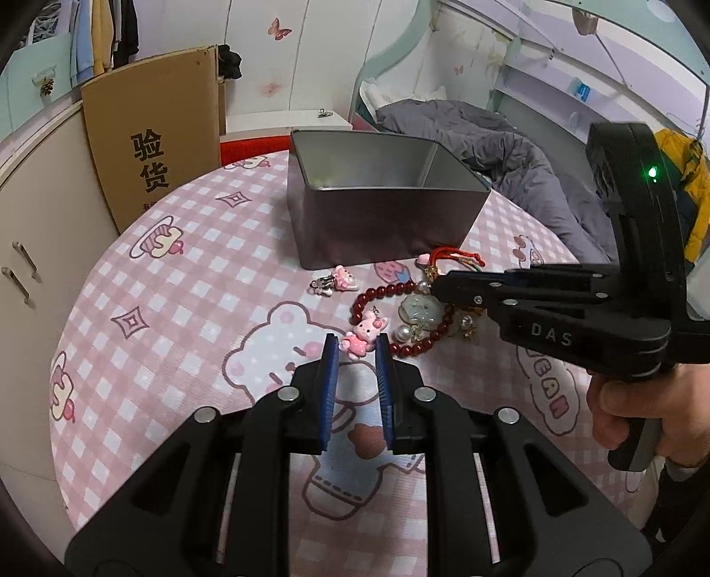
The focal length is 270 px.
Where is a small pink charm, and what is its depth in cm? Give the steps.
Pixel: (358, 341)
Endpoints: (348, 355), (381, 317)
Size in the image = sqrt((381 - 348)^2 + (355 - 317)^2) = 50 px
True size: about 3.2 cm
Distance = focal length * true size / size in the image = 270 * 3.2 / 50 = 17.3 cm
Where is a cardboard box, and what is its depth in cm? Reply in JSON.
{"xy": [151, 113], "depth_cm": 51.2}
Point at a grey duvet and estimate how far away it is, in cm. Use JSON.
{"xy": [477, 135], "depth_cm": 104.5}
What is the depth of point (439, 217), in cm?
19.1
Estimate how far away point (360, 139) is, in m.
0.220
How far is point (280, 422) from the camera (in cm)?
6.5
